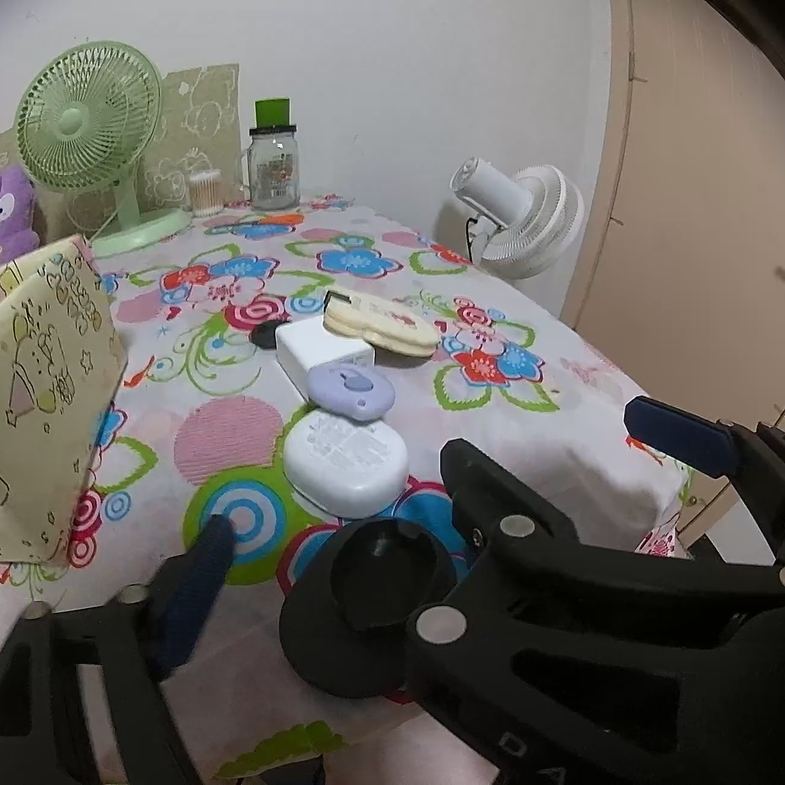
**Question:** Is a small leftward camera yaw a good way to centre the white fan?
**Answer:** no

**Question:** Would panning the wrist camera slightly left bring the white fan nearer the image centre?
**Answer:** no

